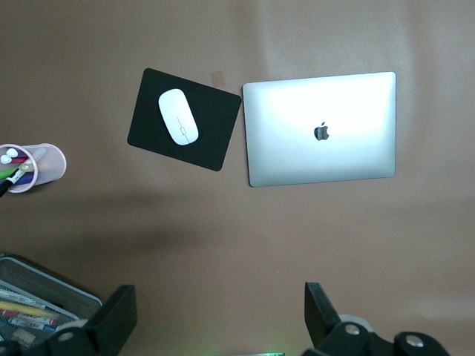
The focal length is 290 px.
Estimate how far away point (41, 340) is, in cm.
63.6
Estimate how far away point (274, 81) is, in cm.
57.0
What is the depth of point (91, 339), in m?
0.110
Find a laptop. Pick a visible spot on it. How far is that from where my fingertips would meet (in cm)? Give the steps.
Where the fingertips would meet: pixel (221, 289), depth ≈ 16.4 cm
Laptop: pixel (315, 130), depth ≈ 58.4 cm
Forward = object depth - fingertip depth = 58.4 - 16.4 = 42.0 cm
Right of the fingertips ≈ 16.5 cm
Down from the fingertips ≈ -16.6 cm
Total distance = √(forward² + right² + down²) = √(42.0² + 16.5² + (-16.6)²) = 48.1 cm
